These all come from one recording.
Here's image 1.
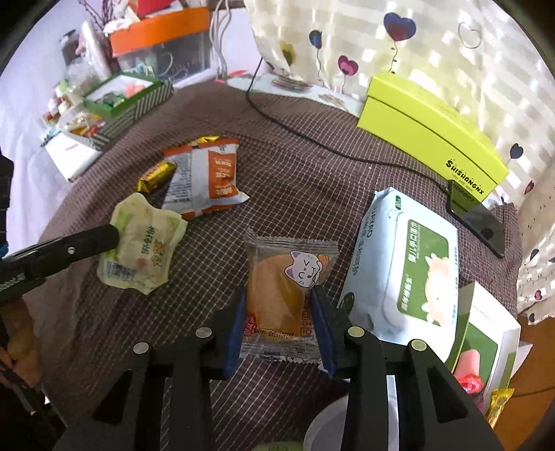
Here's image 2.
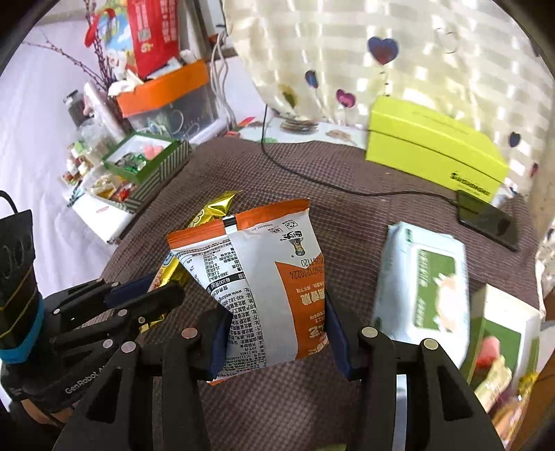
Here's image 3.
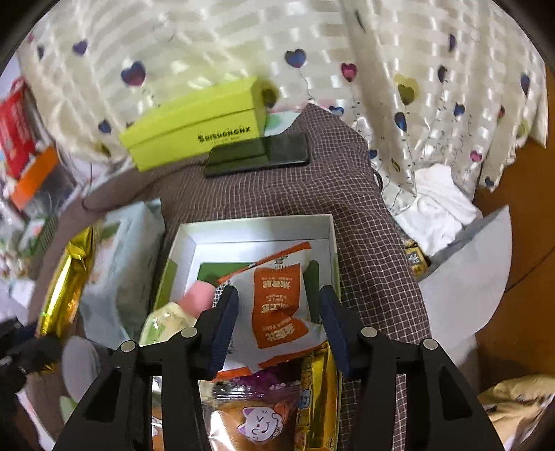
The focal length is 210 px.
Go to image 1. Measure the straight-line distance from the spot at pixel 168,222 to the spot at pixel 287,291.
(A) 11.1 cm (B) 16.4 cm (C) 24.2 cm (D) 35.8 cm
A
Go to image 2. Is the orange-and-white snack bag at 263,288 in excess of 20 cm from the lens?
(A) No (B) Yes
A
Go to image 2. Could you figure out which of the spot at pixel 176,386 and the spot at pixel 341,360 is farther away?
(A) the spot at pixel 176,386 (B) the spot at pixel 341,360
B
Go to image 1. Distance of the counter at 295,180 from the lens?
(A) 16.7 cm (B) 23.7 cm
B
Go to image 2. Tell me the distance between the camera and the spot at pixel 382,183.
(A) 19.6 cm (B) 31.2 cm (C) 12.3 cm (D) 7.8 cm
B
